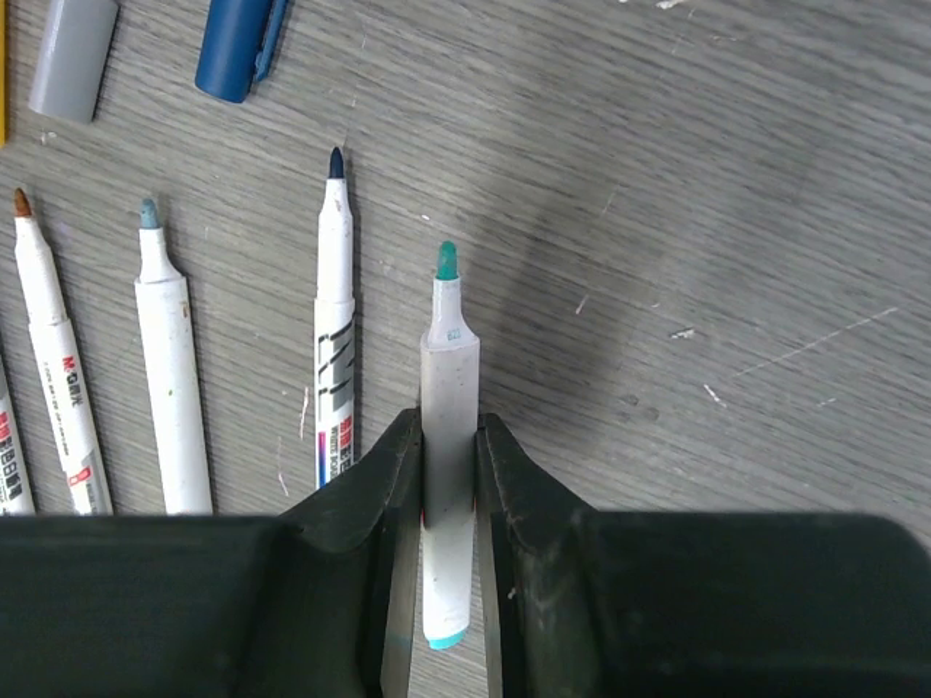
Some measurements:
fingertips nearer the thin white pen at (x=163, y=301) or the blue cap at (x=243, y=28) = The thin white pen
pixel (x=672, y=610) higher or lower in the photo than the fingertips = Lower
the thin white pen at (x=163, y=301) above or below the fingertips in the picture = Above
